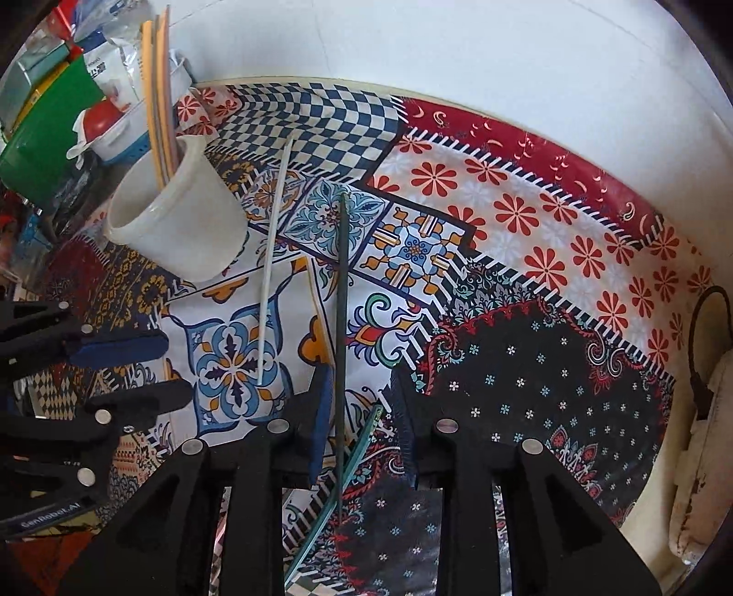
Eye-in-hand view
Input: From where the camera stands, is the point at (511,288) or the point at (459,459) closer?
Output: The point at (459,459).
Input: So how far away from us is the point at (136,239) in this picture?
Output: Approximately 135 mm.
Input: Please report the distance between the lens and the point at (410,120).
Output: Approximately 217 mm.
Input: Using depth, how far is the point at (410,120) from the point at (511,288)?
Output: Approximately 172 mm.
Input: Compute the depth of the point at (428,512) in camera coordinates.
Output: Approximately 139 mm.
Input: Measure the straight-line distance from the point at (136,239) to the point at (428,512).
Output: Approximately 252 mm.
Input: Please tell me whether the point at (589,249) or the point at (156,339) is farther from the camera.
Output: The point at (589,249).
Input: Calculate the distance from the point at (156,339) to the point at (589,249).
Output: Approximately 314 mm.
